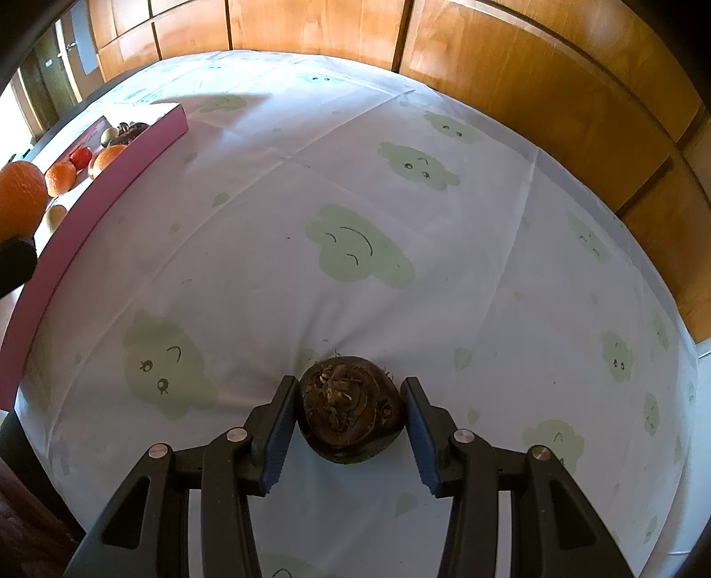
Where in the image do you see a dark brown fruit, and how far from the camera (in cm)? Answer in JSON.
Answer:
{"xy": [351, 414], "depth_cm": 9.6}

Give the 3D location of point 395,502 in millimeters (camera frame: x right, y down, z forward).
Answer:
(21, 89, 103)

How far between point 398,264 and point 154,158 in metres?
0.219

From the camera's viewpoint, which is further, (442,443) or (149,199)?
(149,199)

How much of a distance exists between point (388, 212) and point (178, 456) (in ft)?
0.543

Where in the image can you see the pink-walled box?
(111, 187)

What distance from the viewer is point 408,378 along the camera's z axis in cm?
11.2

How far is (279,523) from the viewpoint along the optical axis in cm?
9.3

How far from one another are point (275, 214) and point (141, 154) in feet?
0.459

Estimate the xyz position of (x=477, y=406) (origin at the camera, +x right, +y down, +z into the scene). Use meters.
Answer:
(0.066, 0.049, 0.125)

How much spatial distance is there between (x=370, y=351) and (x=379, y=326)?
0.045 feet

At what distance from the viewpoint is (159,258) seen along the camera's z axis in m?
0.132

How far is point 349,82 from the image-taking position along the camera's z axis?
234 millimetres

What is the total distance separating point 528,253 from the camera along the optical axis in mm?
167

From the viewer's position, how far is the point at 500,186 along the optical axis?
190 millimetres

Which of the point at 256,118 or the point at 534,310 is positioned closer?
the point at 534,310

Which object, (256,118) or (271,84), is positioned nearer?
(256,118)

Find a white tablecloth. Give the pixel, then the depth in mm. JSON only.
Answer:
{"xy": [356, 249], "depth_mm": 150}

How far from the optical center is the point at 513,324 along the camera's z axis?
0.144 metres

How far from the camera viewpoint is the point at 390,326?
136mm
